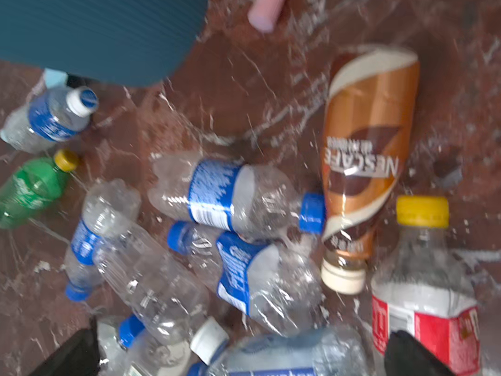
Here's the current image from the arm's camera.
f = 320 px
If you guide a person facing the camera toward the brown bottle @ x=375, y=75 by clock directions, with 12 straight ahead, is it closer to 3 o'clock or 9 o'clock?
9 o'clock
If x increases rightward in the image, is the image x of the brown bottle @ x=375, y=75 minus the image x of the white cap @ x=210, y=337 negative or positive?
positive
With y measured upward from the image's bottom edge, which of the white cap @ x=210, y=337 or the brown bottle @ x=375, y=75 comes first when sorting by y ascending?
the white cap
